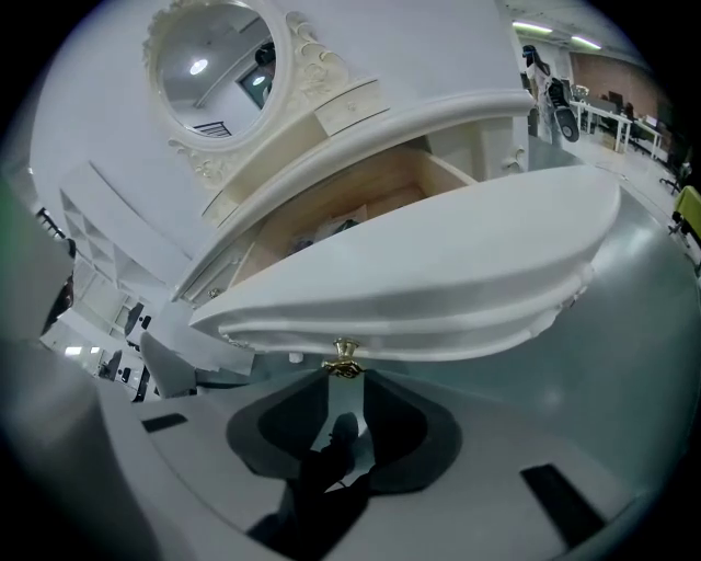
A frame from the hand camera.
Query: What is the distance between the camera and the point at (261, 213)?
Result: Roughly 21.2 cm.
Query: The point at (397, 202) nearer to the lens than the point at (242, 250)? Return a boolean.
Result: True
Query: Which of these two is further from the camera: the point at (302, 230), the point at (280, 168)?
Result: The point at (280, 168).
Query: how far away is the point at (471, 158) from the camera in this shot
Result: Roughly 16.2 cm.
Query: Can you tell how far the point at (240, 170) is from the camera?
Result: Roughly 38.2 cm.
